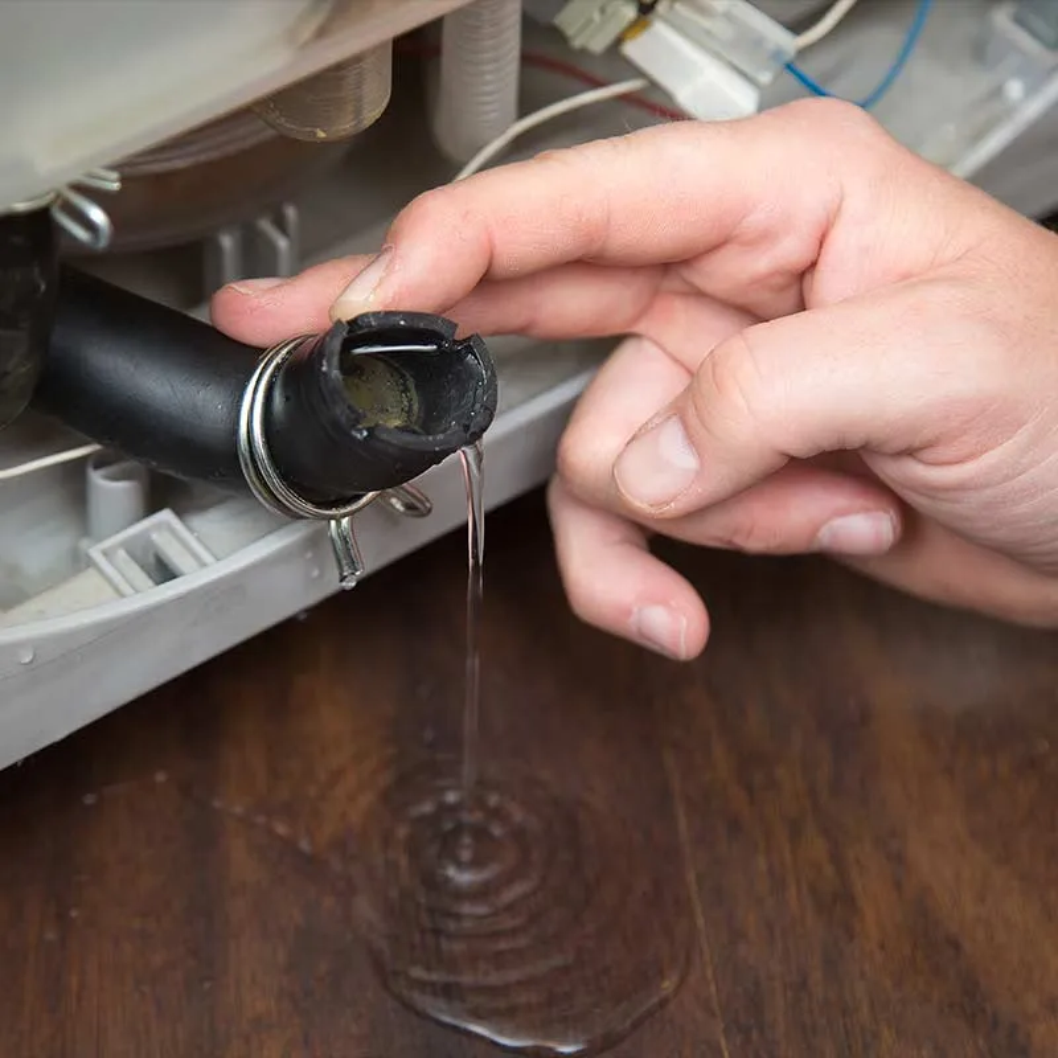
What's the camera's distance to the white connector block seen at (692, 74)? From where the picture was taken, the white connector block seen at (692, 74) is about 0.491 m away.
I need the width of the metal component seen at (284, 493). Side to side, the width of the metal component seen at (284, 493) is about 0.026 m.
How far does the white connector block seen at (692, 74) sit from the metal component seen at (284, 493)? The 3D distance between the metal component seen at (284, 493) and the white connector block seen at (692, 74) comes to 0.142 m.
